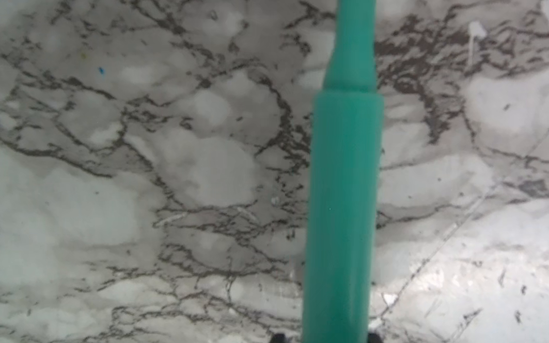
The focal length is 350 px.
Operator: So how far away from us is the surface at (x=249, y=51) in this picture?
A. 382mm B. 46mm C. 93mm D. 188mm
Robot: C.
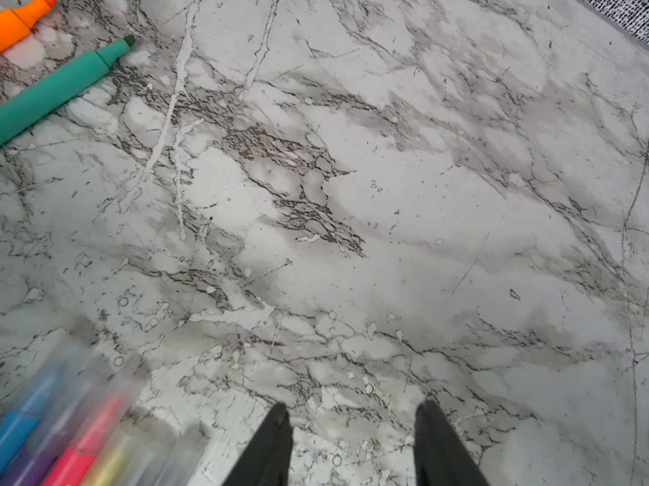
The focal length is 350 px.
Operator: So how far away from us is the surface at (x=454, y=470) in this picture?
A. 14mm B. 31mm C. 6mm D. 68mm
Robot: D.
